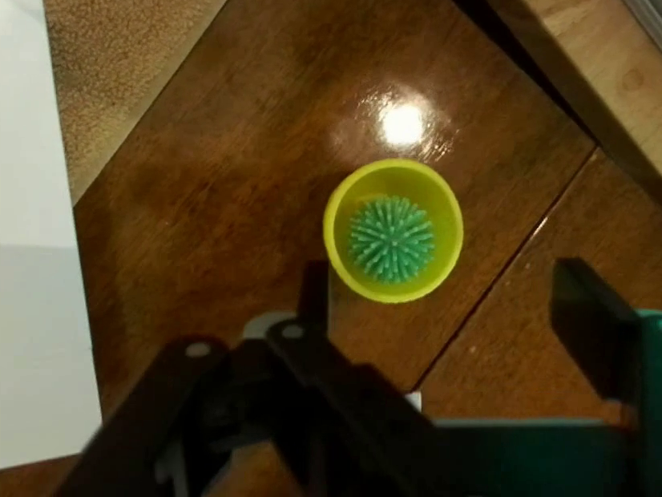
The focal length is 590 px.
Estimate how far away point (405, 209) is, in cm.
25.8
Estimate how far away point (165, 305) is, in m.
0.255
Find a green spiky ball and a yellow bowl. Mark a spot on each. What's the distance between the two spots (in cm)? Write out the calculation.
Green spiky ball: at (393, 237), depth ≈ 25.4 cm
Yellow bowl: at (396, 177), depth ≈ 25.2 cm
Gap in the image plane ≈ 2.6 cm
Depth gap = 25.4 − 25.2 = 0.2 cm
Total distance = √(gap in the image plane² + depth gap²) = √(2.6² + 0.2²) = 2.6 cm
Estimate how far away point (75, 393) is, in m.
0.207
